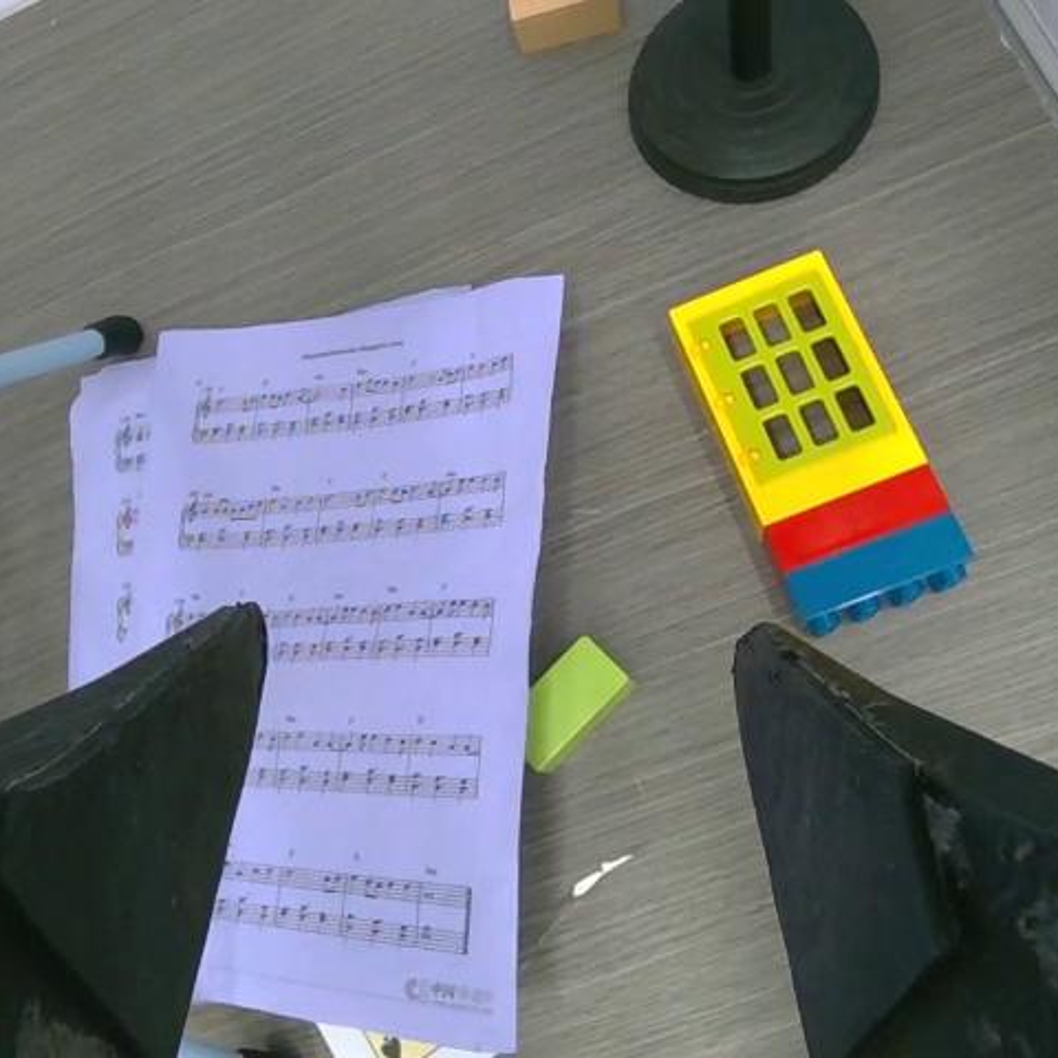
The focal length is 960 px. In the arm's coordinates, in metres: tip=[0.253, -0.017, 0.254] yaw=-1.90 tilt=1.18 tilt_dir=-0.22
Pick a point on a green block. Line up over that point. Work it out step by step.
Green block: at (580, 688)
Going straight down, the gripper lands at: (657, 743)
Error right in the picture ≈ -0.025 m
Error up in the picture ≈ 0.019 m
Picture right, in the arm's axes = (cos(yaw), sin(yaw)) = (cos(-1.90), sin(-1.90)) = (-0.323, -0.946)
Picture up, in the arm's axes = (-sin(yaw), cos(yaw)) = (0.946, -0.323)
Move = error right · picture right + error up · picture up = -0.025 · (-0.323, -0.946) + 0.019 · (0.946, -0.323) = (0.026, 0.018) m
New position = tip + move = (0.253, -0.017) + (0.026, 0.018) = (0.279, 0.001) m
Length of the move = √(0.026² + 0.018²) = 0.032 m
Lined up already (within 0.02 m)? 0.032 ≥ 0.02, so no
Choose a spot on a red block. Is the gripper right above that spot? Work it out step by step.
Red block: at (907, 497)
Going straight down, the gripper lands at: (657, 743)
Error right in the picture ≈ 0.097 m
Error up in the picture ≈ 0.084 m
Picture right, in the arm's axes = (cos(yaw), sin(yaw)) = (cos(-1.90), sin(-1.90)) = (-0.323, -0.946)
Picture up, in the arm's axes = (-sin(yaw), cos(yaw)) = (0.946, -0.323)
Move = error right · picture right + error up · picture up = 0.097 · (-0.323, -0.946) + 0.084 · (0.946, -0.323) = (0.048, -0.119) m
New position = tip + move = (0.253, -0.017) + (0.048, -0.119) = (0.301, -0.136) m
Length of the move = √(0.048² + (-0.119)²) = 0.128 m
Lined up (within 0.02 m)? 0.128 ≥ 0.02, so no
